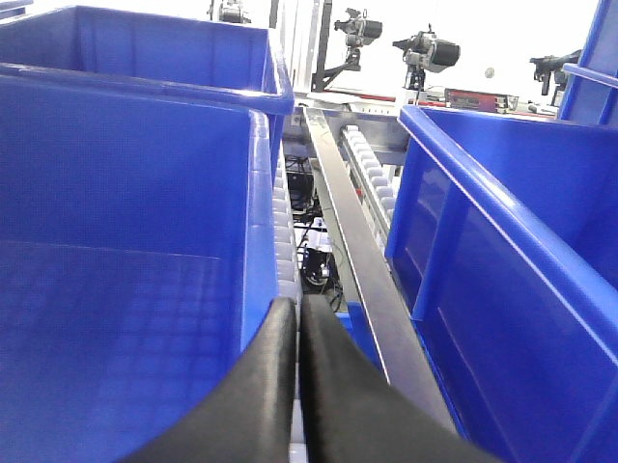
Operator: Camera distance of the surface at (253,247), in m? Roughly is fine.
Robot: 0.23 metres
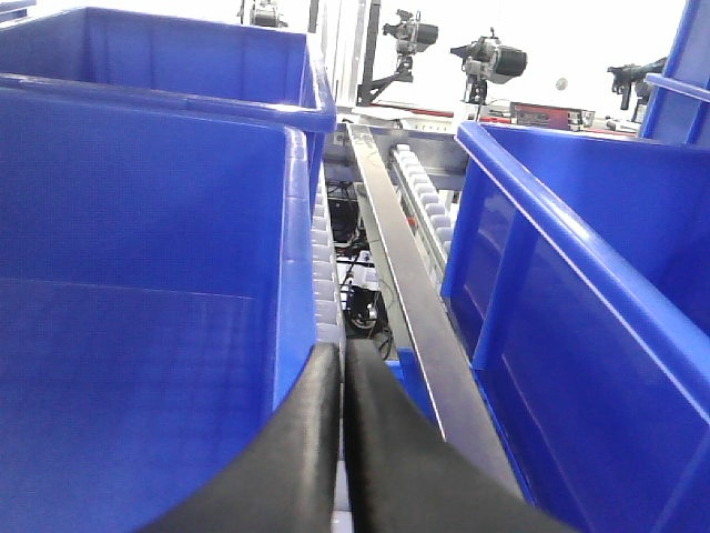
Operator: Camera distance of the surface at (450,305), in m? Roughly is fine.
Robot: 0.52 metres
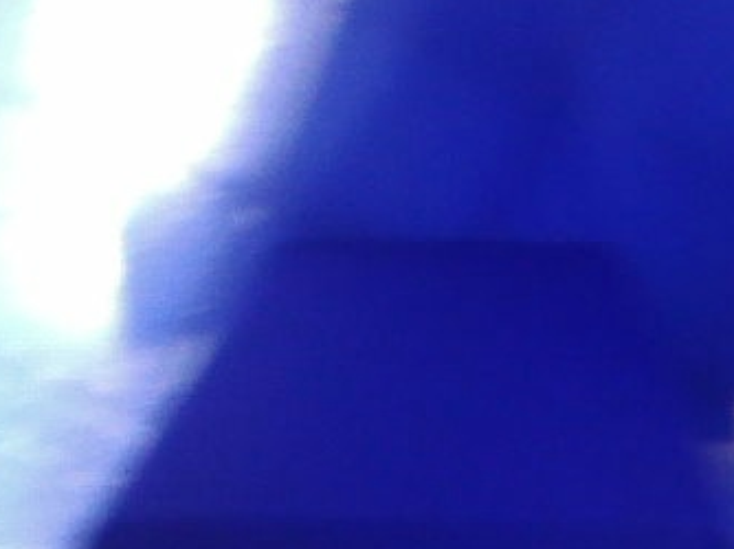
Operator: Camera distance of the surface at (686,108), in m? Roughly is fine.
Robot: 0.14 metres
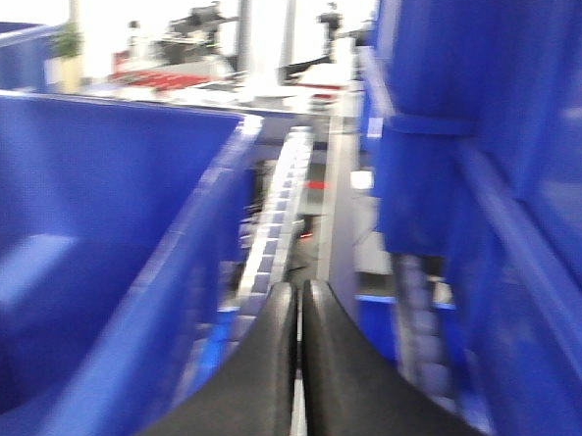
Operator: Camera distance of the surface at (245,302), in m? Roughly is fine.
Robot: 0.51 metres
